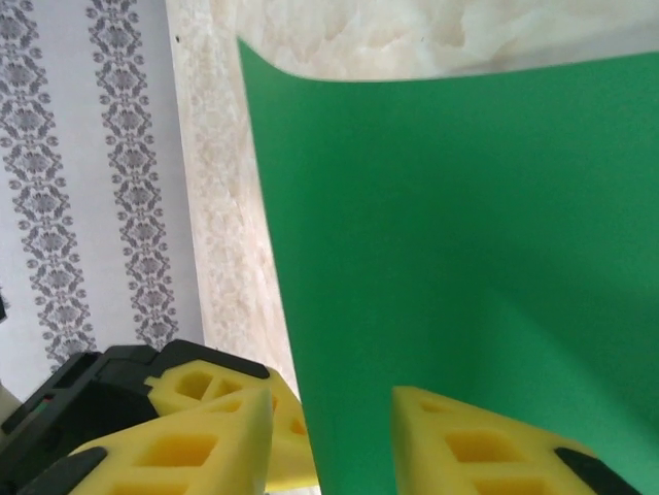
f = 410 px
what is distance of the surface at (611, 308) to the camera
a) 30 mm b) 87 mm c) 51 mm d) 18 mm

b)

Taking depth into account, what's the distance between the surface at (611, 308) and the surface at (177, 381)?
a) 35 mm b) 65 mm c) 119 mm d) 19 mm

c)

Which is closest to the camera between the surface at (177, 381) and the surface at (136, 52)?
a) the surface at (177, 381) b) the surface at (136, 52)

a)

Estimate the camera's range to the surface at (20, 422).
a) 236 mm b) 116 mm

b)

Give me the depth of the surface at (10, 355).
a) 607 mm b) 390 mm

a)

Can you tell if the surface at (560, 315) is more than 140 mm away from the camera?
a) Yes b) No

b)

